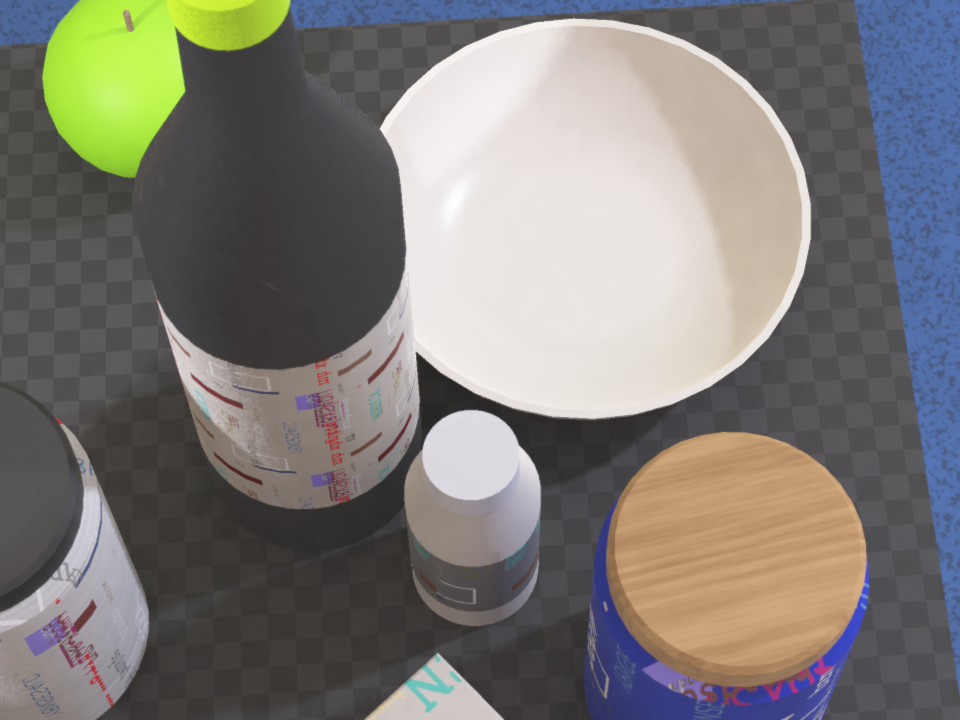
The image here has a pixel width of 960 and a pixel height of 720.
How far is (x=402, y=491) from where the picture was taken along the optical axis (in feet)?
2.648

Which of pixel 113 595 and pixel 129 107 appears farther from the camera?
pixel 129 107

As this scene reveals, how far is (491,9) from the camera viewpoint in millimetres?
1931

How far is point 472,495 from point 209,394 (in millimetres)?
86

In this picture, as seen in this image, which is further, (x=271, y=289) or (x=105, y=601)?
(x=105, y=601)

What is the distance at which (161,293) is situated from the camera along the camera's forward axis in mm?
667

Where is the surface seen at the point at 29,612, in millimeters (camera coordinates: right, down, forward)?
(-131, 74, 683)

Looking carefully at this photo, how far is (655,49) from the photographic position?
85.8 cm

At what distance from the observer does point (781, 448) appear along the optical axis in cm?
68.4

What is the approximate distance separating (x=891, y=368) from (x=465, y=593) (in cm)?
18.3

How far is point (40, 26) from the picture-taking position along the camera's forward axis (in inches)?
75.95

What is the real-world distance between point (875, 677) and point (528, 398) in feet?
0.497

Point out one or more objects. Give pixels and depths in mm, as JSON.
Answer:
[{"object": "bowl", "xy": [594, 218], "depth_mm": 862}, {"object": "bottle", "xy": [282, 281], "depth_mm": 636}]

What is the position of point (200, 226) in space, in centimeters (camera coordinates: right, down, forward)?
(-7.5, -3.6, 62.8)

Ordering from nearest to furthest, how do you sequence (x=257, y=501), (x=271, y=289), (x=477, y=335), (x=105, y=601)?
(x=271, y=289) → (x=105, y=601) → (x=257, y=501) → (x=477, y=335)

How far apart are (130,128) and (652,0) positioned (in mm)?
1159

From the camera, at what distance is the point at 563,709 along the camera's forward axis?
787mm

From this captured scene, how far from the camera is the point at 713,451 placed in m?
0.683
